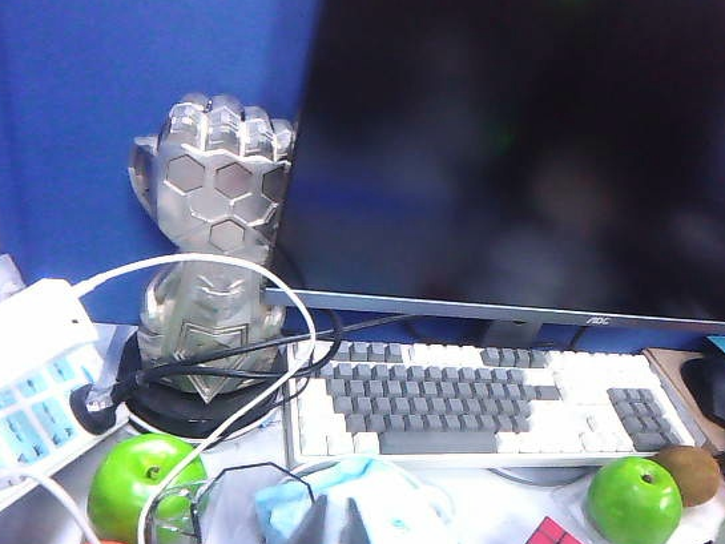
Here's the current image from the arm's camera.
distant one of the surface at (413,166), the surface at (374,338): surface at (374,338)
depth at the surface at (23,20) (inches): 17.5
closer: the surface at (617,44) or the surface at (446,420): surface at (617,44)
